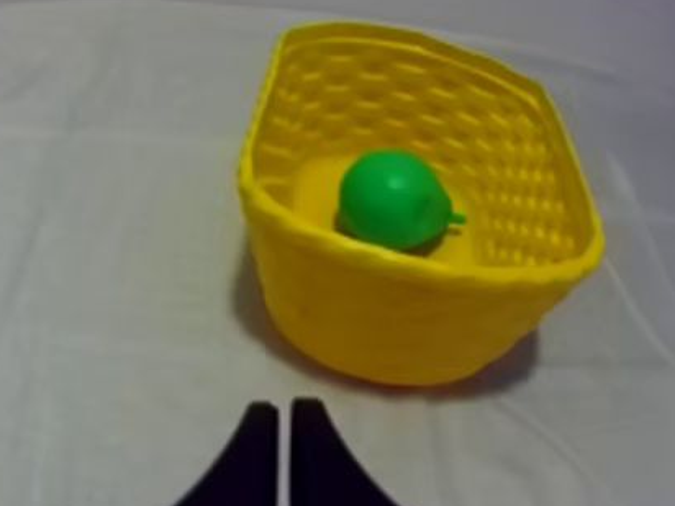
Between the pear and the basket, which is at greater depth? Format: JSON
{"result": "pear"}
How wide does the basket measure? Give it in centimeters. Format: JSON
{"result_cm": 16.6}
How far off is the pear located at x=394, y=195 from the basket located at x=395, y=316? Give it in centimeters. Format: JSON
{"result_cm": 10.1}
